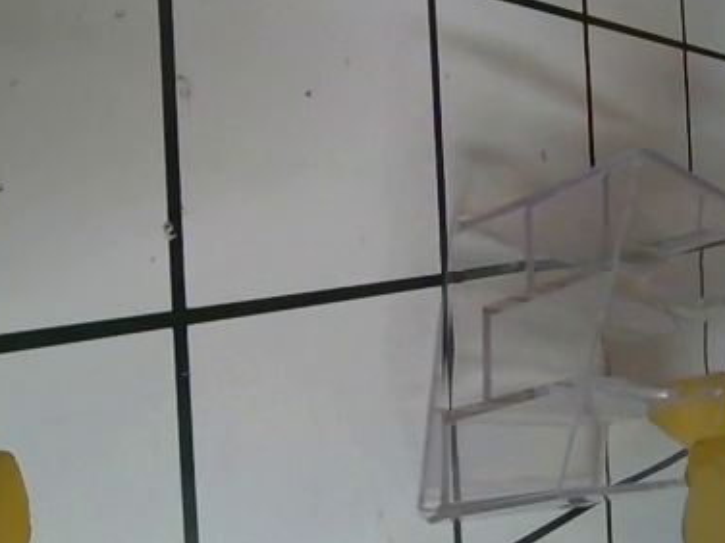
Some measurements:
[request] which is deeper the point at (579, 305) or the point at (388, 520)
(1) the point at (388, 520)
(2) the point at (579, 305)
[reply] (2)
